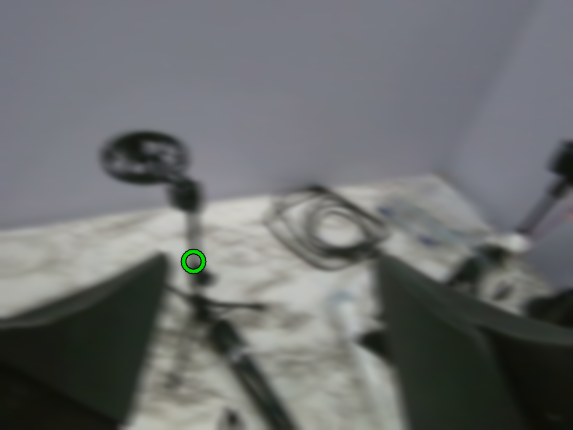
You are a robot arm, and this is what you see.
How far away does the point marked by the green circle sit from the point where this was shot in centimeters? 46.8 cm from the camera.
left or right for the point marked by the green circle left
